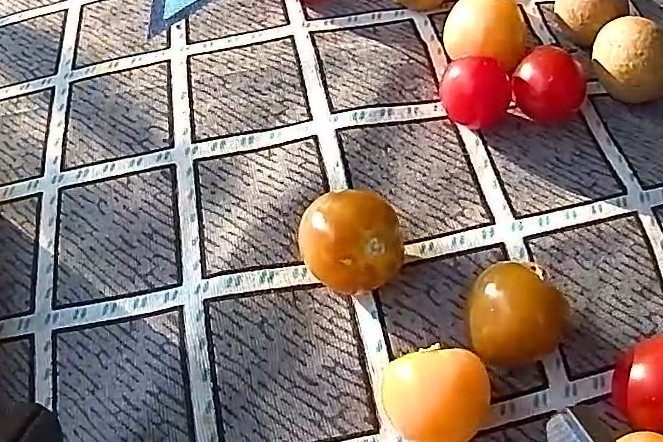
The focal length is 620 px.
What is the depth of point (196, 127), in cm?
17.1
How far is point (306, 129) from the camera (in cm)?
16.8
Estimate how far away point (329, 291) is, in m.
0.144
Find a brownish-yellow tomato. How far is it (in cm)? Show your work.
Pixel: (347, 240)
Opposite edges: (340, 190), (359, 292)
Span in the image = √((359 - 340)² + (292 - 190)²) = 104 px
Actual span ≈ 2.3 cm
Depth = focal length · actual span / span in the image = 620 · 2.3 / 104 = 13.7 cm
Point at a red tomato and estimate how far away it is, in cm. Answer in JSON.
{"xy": [658, 380], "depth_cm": 10.9}
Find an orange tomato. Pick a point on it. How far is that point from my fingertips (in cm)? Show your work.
Where the fingertips would meet: pixel (300, 396), depth ≈ 13.1 cm
Orange tomato: pixel (431, 393), depth ≈ 11.3 cm
Forward = object depth - fingertip depth = 11.3 - 13.1 = -1.8 cm
Right of the fingertips ≈ 2.5 cm
Down from the fingertips ≈ -0.5 cm
Distance = √(forward² + right² + down²) = √((-1.8)² + 2.5² + (-0.5)²) = 3.1 cm
